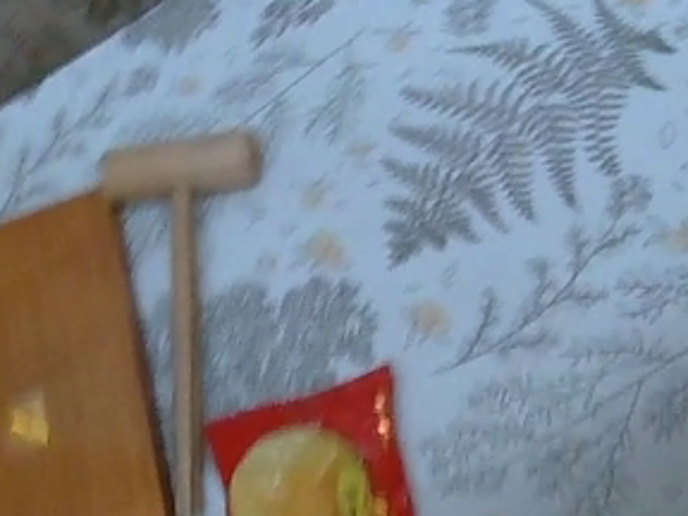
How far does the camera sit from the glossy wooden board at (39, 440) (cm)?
40.1 cm.

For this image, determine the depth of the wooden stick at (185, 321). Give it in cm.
41.3 cm.

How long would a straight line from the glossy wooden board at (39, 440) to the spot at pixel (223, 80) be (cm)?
20.1 cm.

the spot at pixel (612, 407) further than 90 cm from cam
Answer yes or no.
No.

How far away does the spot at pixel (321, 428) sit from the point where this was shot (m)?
0.381 m.

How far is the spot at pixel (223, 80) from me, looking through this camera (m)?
0.474 m.

